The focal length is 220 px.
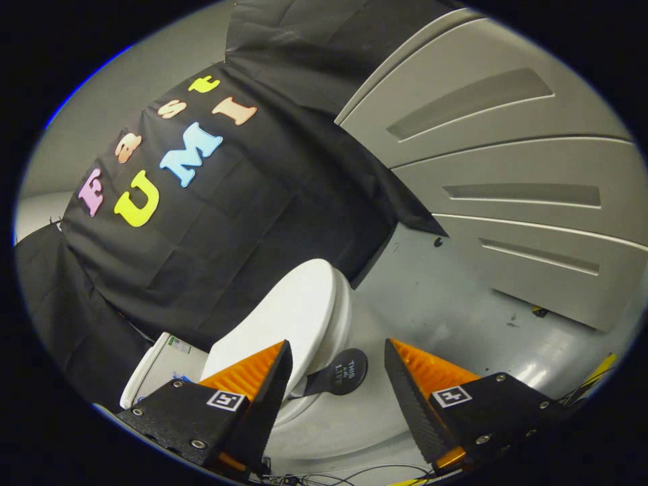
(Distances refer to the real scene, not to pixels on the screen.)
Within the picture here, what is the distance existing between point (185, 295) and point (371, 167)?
124.1 cm

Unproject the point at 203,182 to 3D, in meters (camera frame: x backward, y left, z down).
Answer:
(-1.011, 0.642, -0.369)

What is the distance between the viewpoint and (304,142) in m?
1.11

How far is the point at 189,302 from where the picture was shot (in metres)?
0.96

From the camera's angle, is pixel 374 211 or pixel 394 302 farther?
pixel 374 211

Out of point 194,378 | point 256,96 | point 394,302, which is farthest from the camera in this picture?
point 256,96

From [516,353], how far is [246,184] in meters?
1.28

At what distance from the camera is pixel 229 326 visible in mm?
1008

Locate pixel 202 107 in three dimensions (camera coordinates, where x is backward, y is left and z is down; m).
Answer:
(-0.998, 0.803, -0.999)

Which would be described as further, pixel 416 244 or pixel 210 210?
pixel 210 210

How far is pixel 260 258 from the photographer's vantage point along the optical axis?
107.2cm

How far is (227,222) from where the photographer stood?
3.404ft

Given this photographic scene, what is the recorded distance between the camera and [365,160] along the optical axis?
108.8cm

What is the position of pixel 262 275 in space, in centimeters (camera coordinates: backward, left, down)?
(-107.1, 30.9, 18.5)

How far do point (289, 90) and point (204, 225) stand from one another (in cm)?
92.2

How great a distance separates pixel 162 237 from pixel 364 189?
115.2cm

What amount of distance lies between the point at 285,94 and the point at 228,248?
0.98m

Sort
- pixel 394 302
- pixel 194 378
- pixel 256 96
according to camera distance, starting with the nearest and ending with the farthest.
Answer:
pixel 194 378, pixel 394 302, pixel 256 96

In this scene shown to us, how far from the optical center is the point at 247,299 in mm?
1045

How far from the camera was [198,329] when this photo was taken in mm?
956

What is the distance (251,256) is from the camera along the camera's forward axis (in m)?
1.06

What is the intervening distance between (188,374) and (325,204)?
1.04 m

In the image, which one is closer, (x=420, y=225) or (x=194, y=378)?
(x=194, y=378)
